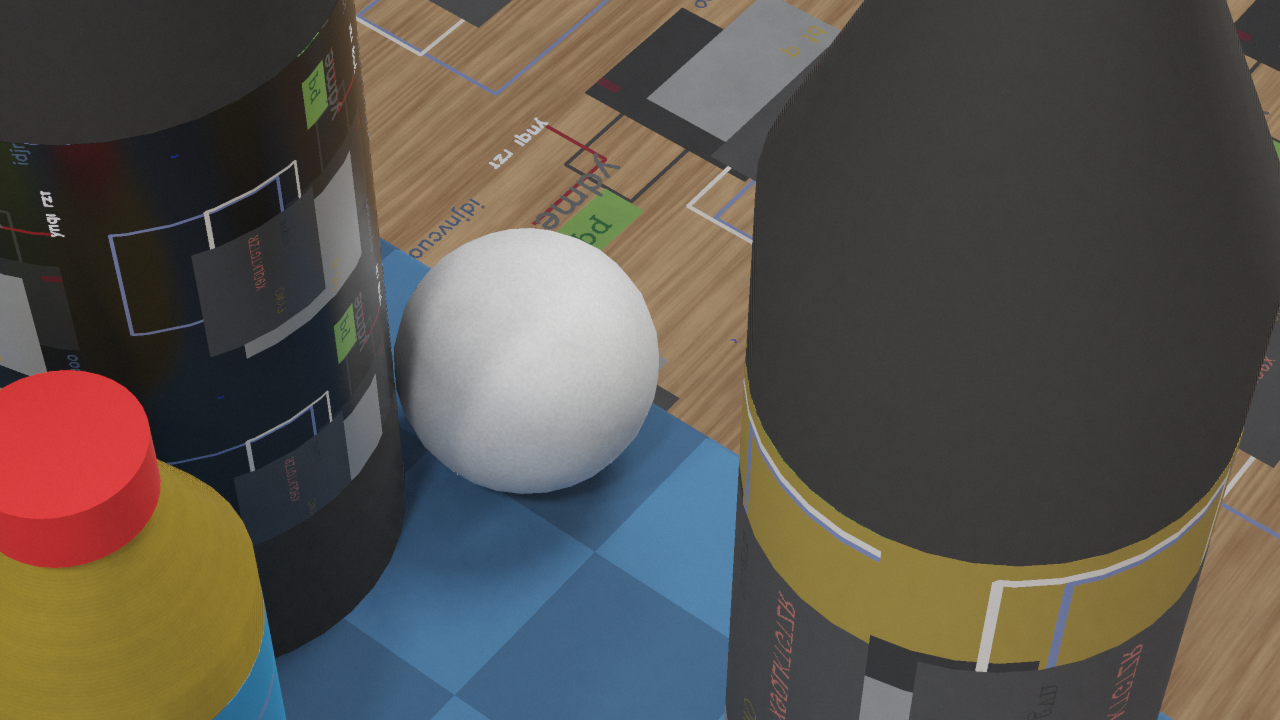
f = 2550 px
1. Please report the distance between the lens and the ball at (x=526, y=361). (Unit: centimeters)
I'd estimate 51.8 centimetres.
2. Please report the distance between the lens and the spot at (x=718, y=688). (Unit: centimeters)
I'd estimate 52.7 centimetres.
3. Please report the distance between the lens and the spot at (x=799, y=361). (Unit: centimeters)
I'd estimate 35.6 centimetres.
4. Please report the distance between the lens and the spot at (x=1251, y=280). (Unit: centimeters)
I'd estimate 34.1 centimetres.
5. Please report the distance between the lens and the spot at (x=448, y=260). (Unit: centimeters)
I'd estimate 53.7 centimetres.
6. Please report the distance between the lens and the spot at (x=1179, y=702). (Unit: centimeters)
I'd estimate 155.8 centimetres.
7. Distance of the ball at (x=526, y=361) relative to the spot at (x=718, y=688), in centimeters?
They're about 7.9 centimetres apart.
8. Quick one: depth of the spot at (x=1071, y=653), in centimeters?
38.3 centimetres or so.
